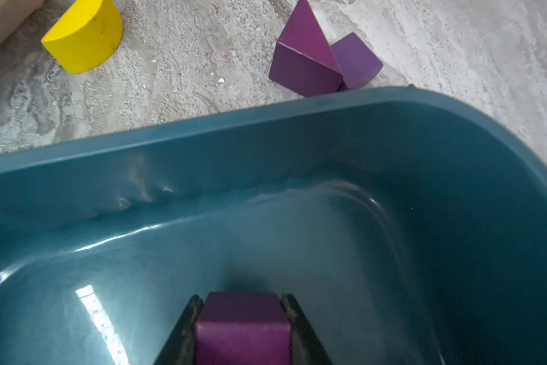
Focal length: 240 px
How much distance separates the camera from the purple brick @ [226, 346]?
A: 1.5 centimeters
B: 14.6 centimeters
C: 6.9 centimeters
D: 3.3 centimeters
C
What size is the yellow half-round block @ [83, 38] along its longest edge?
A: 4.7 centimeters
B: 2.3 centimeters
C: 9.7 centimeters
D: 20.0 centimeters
A
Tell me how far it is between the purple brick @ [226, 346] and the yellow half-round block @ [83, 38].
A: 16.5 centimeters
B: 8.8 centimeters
A
